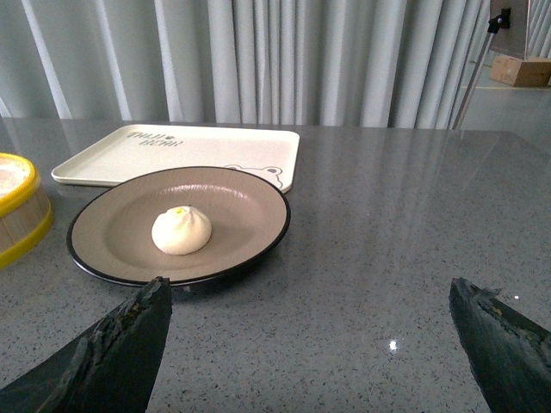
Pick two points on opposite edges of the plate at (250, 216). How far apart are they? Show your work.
True size ≈ 21.4 cm
Edges: (67, 246), (288, 207)
Size in pixels = √((288 − 67)² + (246 − 207)²) = 224 px
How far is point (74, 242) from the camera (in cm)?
31.6
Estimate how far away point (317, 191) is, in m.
0.51
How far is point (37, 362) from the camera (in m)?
0.26
